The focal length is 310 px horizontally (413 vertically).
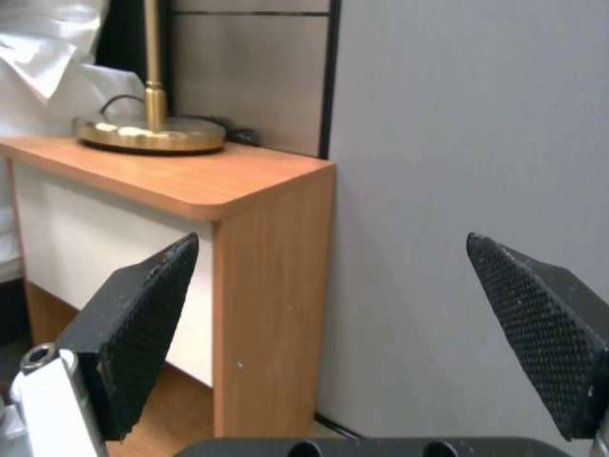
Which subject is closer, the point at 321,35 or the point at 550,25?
the point at 550,25

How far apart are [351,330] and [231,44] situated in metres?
0.445

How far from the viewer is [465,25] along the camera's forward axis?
1.351ft

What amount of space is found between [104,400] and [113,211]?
0.323 m

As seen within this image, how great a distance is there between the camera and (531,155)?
1.328 feet

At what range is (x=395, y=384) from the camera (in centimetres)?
53.9

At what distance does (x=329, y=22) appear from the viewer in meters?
0.485

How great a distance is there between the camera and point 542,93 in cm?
39.0

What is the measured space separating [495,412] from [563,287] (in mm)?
500

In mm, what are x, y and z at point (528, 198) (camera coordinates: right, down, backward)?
(301, -30, -414)

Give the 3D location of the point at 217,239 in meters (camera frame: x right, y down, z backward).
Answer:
(-0.082, 0.008, -0.289)

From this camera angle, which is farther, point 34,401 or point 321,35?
point 321,35

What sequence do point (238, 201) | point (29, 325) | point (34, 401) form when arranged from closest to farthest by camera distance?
point (34, 401) → point (238, 201) → point (29, 325)

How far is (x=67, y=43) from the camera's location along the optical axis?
460 mm

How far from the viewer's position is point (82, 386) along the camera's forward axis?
0.068 metres

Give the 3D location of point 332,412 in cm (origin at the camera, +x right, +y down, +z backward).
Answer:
(5.2, 27.0, -60.2)

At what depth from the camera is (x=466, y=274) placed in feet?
1.517

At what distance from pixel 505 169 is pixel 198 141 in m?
0.434

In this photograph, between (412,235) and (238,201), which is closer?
(238,201)

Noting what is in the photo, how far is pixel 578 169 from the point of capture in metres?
0.388

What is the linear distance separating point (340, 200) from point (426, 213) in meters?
0.137

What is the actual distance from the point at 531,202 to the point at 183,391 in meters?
0.629

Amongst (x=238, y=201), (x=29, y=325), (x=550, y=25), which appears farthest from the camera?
(x=29, y=325)
